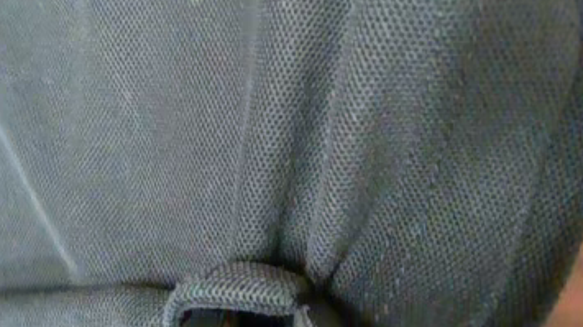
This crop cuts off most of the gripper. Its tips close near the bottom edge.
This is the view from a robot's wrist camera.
how much do we shift the wrist sideways to center the fingers on the grey garment at (143, 58)

Around 2.4 centimeters to the left.

Forward gap along the gripper's pointing direction between gripper tips and the grey garment at (143, 58)?

Approx. 3.1 centimeters.

